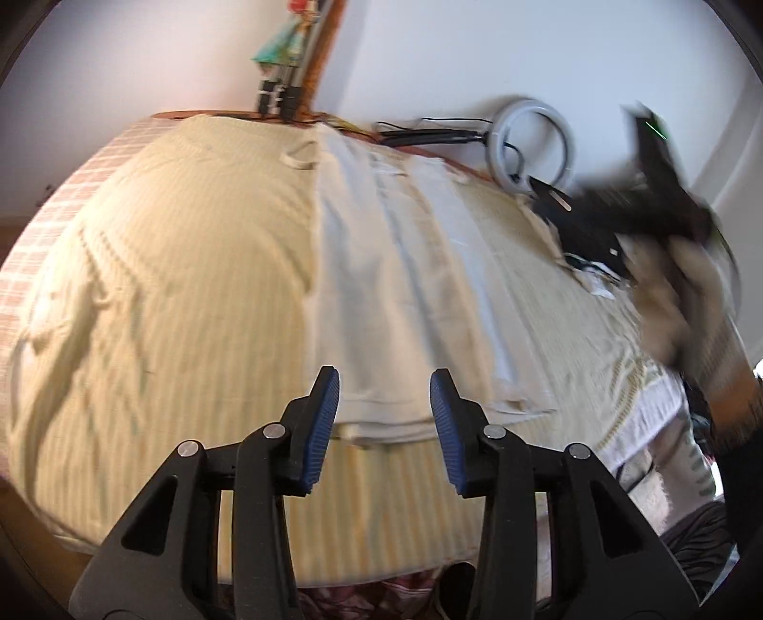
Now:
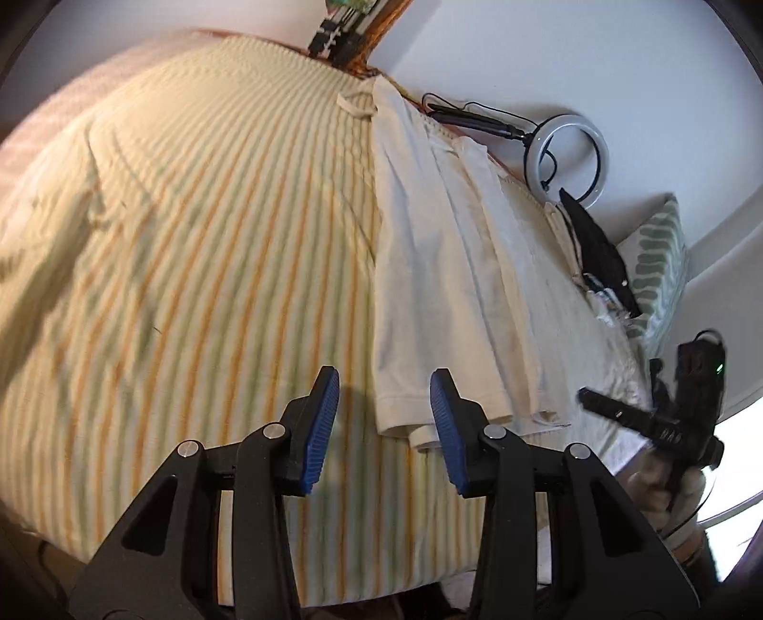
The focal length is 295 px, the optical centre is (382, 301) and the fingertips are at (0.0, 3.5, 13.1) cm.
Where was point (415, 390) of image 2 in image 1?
[348, 396]
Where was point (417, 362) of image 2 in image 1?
[349, 373]
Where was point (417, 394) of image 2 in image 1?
[350, 399]
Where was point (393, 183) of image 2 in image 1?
[329, 223]
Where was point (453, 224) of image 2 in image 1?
[391, 244]
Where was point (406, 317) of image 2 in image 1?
[336, 338]
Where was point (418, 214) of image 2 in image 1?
[355, 244]
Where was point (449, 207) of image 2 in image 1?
[388, 229]
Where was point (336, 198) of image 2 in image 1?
[278, 250]
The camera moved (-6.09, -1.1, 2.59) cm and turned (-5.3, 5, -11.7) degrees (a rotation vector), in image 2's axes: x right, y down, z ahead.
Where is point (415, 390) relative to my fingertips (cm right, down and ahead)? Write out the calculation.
Match in image 1: (348, 396)
Lens distortion: small
With the camera's turn undone = (348, 396) rotated by (5.3, -5, 11.7) degrees = (307, 357)
Disparity in x = 307 - 415 = -108 px
Pixels from centre = 307 - 382 = -75 px
Depth = (focal length * move right - pixels from centre * move ahead) / disparity = (295 * (-6.09) - (-75) * 2.59) / (-108) = (-1796.55 - (-194.25)) / (-108) = -1602.3 / (-108) = 14.8 cm
Right of the camera ~ 1.7 cm
Down from the camera ~ 4.7 cm
From the fingertips = (right, down, depth) - fingertips = (1.7, 4.7, 14.8) - (0.0, 3.5, 13.1) = (1.7, 1.2, 1.7) cm
Between the fingers? maybe
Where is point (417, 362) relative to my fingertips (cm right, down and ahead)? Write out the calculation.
Match in image 1: (349, 373)
Lens distortion: small
With the camera's turn undone = (349, 373) rotated by (5.3, -5, 11.7) degrees = (312, 335)
Disparity in x = 312 - 417 = -105 px
Pixels from centre = 312 - 382 = -70 px
Depth = (focal length * move right - pixels from centre * move ahead) / disparity = (295 * (-6.09) - (-70) * 2.59) / (-105) = (-1796.55 - (-181.3)) / (-105) = -1615.25 / (-105) = 15.4 cm
Right of the camera = (x - centre x) * depth / focal length = (417 - 382) * 15.4 / 295 = 1.8 cm
Down from the camera = (y - centre y) * depth / focal length = (362 - 301) * 15.4 / 295 = 3.2 cm
From the fingertips = (right, down, depth) - fingertips = (1.8, 3.2, 15.4) - (0.0, 3.5, 13.1) = (1.8, -0.3, 2.3) cm
Between the fingers? no
